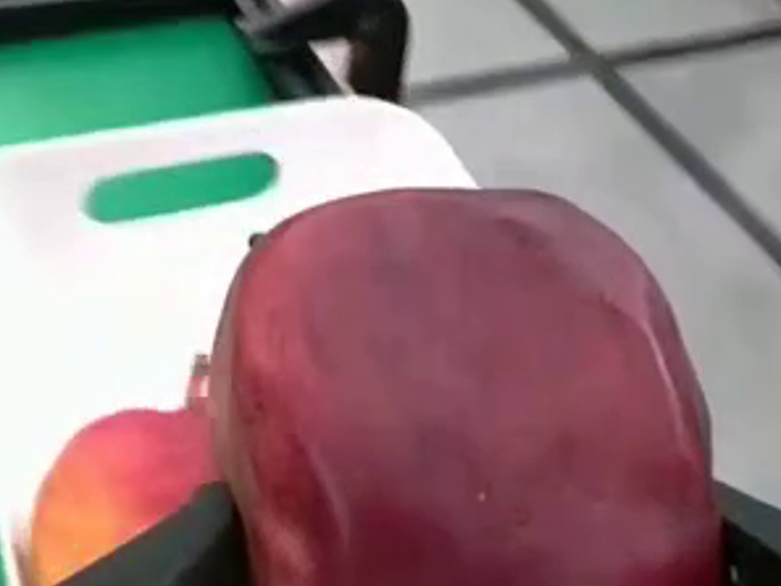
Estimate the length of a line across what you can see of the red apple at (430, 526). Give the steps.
Actual span ≈ 4.8 cm
Edge pixels: (247, 553), (713, 486)
Span in the image = √((713 - 247)² + (553 - 486)²) = 471 px
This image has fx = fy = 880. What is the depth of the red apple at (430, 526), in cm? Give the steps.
Distance from the camera = focal length · actual span / span in the image = 880 · 4.8 / 471 = 9.0 cm
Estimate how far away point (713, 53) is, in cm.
212.0
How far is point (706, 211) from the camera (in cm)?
172.8
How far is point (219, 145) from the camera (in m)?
0.326
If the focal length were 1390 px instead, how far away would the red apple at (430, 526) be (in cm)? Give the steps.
Distance from the camera = focal length · actual span / span in the image = 1390 · 4.8 / 471 = 14.2 cm
